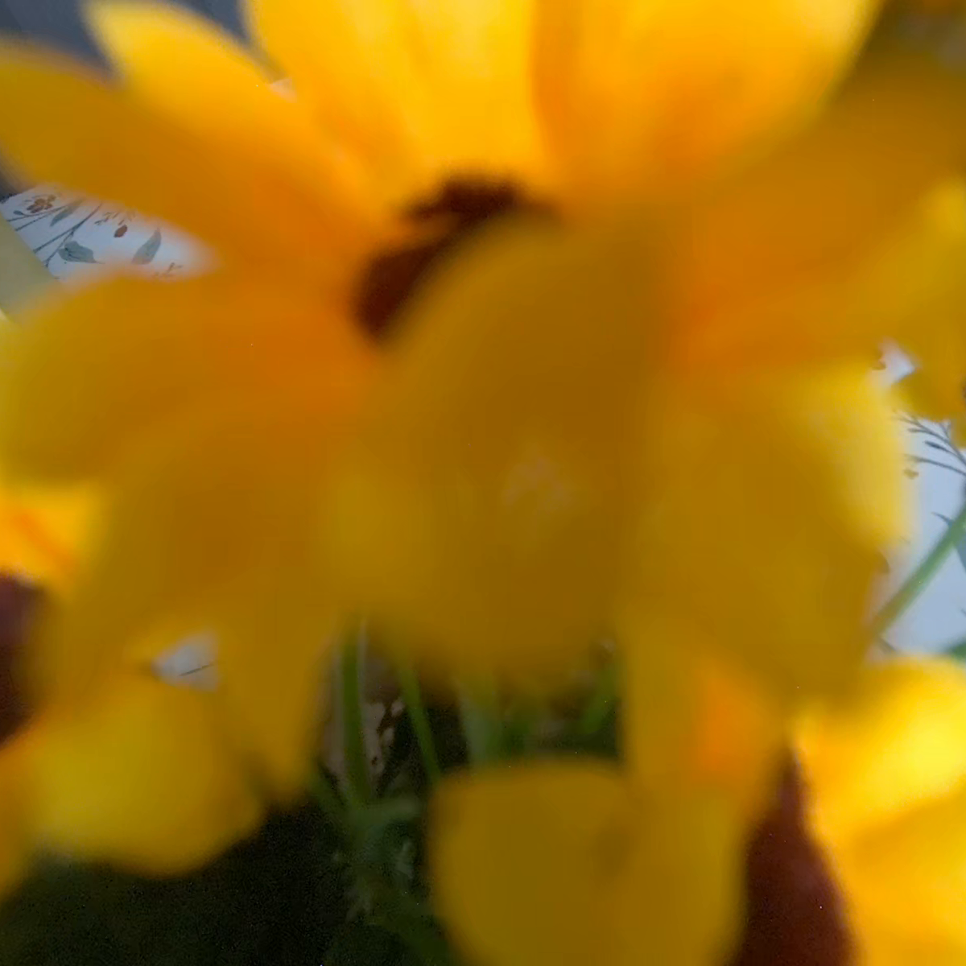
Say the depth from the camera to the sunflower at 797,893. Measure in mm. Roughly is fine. I'd estimate 42 mm.
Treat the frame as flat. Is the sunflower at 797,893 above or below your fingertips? In the frame, the sunflower at 797,893 is below the fingertips.
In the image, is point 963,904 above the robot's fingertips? No.
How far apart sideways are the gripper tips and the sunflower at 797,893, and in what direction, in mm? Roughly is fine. 22 mm to the right, approximately.
